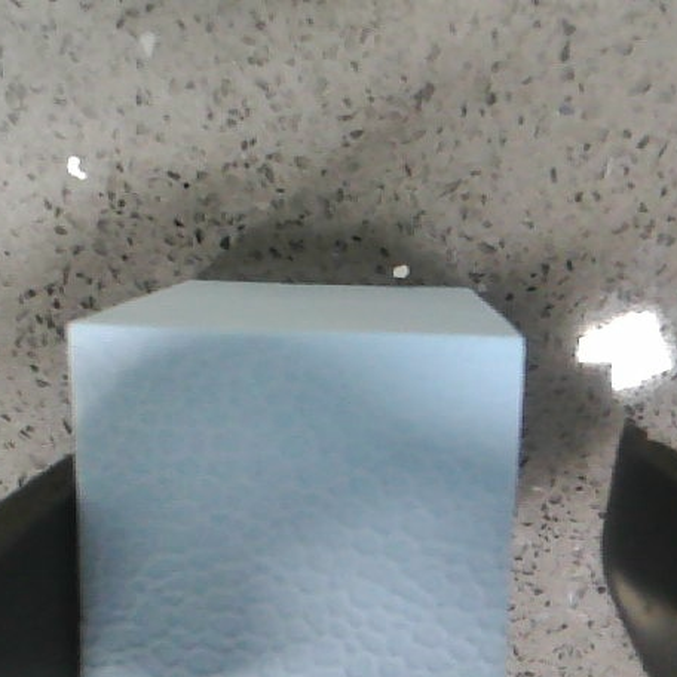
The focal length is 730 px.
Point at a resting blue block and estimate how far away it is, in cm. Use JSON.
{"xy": [297, 449], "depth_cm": 9.7}
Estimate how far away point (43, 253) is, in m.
0.156
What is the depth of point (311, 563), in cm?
9.9
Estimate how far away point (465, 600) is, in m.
0.099
